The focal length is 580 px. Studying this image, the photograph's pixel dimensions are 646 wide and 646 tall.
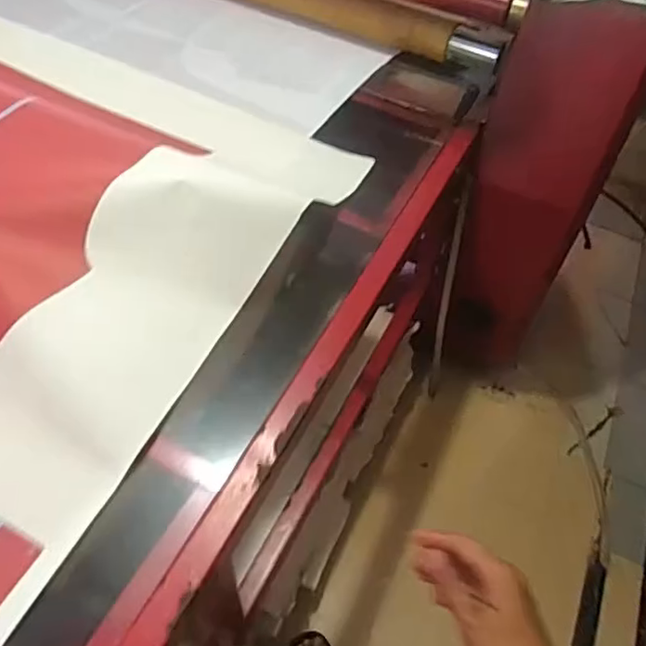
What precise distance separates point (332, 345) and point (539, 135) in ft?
2.332

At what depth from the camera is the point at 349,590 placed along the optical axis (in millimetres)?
1459

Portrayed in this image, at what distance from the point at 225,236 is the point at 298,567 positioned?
0.783m

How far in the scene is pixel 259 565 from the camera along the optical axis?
3.605 feet

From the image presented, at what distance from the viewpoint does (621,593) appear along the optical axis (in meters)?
1.505

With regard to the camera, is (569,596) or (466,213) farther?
(569,596)

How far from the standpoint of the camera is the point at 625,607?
149.2cm

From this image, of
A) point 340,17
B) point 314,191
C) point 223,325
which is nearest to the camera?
point 223,325

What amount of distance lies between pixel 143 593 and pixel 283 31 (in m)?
1.143

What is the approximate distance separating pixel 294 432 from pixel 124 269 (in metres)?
0.318

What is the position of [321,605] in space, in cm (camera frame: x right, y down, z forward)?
(-0.1, 65.8, 143.7)

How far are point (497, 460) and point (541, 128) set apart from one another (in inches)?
41.42

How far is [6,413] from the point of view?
2.492 feet

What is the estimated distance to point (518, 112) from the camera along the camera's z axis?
3.918 feet

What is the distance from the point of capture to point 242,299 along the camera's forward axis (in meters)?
0.844

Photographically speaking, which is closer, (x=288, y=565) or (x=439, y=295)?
(x=288, y=565)

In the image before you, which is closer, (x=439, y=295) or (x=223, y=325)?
(x=223, y=325)

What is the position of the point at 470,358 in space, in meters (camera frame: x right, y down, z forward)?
(0.471, 0.110, 1.870)

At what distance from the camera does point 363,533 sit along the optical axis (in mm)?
1512

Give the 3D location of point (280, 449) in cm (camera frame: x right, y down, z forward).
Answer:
(-5.1, 15.3, 73.4)

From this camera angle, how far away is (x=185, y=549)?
666 mm

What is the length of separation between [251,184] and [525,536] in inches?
55.97

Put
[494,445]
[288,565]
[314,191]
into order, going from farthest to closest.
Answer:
1. [494,445]
2. [288,565]
3. [314,191]
